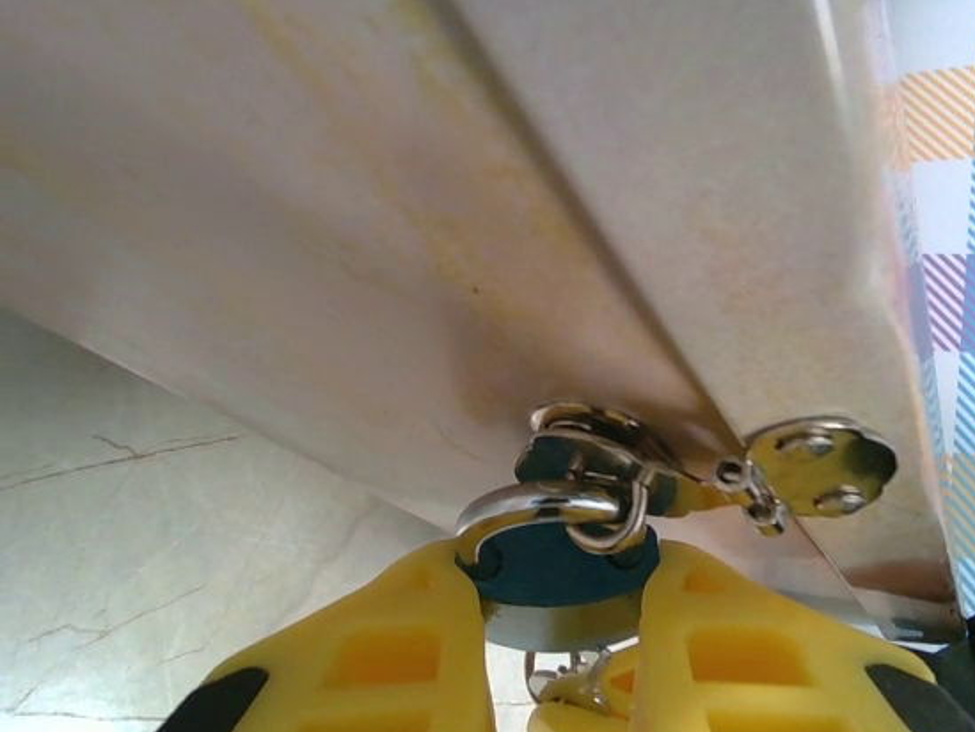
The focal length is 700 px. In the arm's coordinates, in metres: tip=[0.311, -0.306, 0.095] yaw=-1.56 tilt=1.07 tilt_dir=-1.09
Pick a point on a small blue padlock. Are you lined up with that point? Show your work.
Small blue padlock: at (560, 569)
Spot straight below the gripper: (230, 507)
Gap right in the picture ≈ -0.010 m (measured parallel to the ground, though from here the point appears right of the landing spot)
Gap up in the picture ≈ 0.007 m (measured parallel to the ground, though from here the point appears below the landing spot)
Picture right, in the arm's axes = (cos(yaw), sin(yaw)) = (cos(-1.56), sin(-1.56)) = (0.011, -1.000)
Picture up, in the arm's axes = (-sin(yaw), cos(yaw)) = (1.000, 0.011)
Move = gap right × picture right + gap up × picture up = -0.010 × (0.011, -1.000) + 0.007 × (1.000, 0.011) = (0.007, 0.010) m
Goal = tip + move = (0.311, -0.306) + (0.007, 0.010) = (0.318, -0.296) m
Length of the move = √(0.007² + 0.010²) = 0.012 m
Lined up (within 0.02 m)? 0.012 < 0.02, so yes
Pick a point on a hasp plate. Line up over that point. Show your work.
Hasp plate: at (821, 466)
Spot straight below the gripper: (230, 507)
Gap right in the picture ≈ -0.007 m (measured parallel to the ground, though from here the point appears right of the landing spot)
Gap up in the picture ≈ 0.022 m
Picture right, in the arm's axes = (cos(yaw), sin(yaw)) = (cos(-1.56), sin(-1.56)) = (0.011, -1.000)
Picture up, in the arm's axes = (-sin(yaw), cos(yaw)) = (1.000, 0.011)
Move = gap right × picture right + gap up × picture up = -0.007 × (0.011, -1.000) + 0.022 × (1.000, 0.011) = (0.022, 0.007) m
Goal = tip + move = (0.311, -0.306) + (0.022, 0.007) = (0.333, -0.299) m
Length of the move = √(0.022² + 0.007²) = 0.023 m
Lined up already (within 0.02 m)? 0.023 ≥ 0.02, so no
